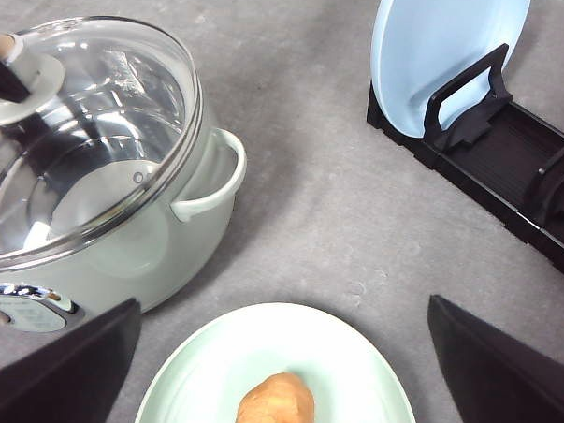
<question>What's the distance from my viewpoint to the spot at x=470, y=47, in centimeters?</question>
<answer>About 42.1 cm</answer>
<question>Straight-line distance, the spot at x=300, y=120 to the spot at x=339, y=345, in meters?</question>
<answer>About 0.254 m</answer>
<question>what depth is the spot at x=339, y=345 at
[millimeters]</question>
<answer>About 334 mm</answer>
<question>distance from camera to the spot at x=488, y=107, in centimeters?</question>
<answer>About 43.3 cm</answer>
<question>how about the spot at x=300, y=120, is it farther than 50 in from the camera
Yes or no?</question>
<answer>No</answer>
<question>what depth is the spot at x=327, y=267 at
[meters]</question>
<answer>About 0.383 m</answer>
